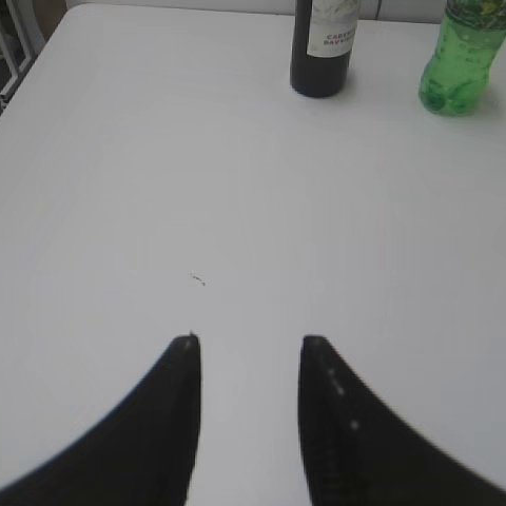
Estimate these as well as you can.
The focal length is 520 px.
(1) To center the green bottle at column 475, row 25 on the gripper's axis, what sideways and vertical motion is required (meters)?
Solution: It's 0.190 m right and 0.086 m up in the gripper's frame.
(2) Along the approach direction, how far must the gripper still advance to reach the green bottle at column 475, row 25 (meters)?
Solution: 0.367 m.
